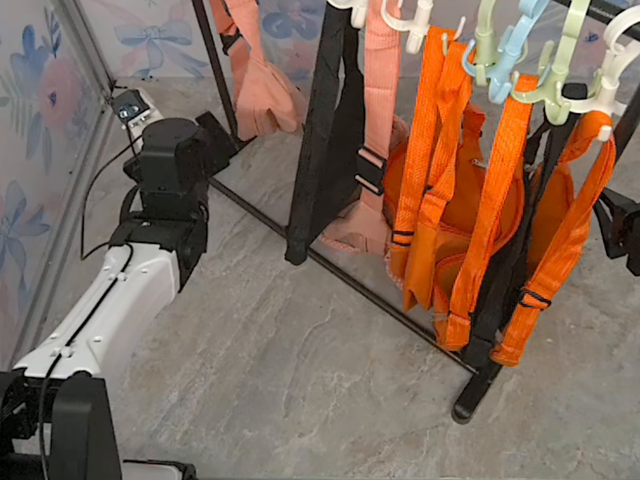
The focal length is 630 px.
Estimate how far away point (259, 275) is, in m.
0.982
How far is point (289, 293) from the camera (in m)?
0.961
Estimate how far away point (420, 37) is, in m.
0.633
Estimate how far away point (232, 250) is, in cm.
101.0
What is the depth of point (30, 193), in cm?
100.7
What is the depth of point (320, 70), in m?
0.701
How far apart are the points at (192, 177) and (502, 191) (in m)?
0.326
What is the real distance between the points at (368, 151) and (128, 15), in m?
0.618
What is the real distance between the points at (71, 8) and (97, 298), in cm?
73.5
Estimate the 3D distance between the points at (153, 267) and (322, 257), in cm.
42.5
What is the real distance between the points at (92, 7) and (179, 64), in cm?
18.7
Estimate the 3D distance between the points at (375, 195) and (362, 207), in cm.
6.2
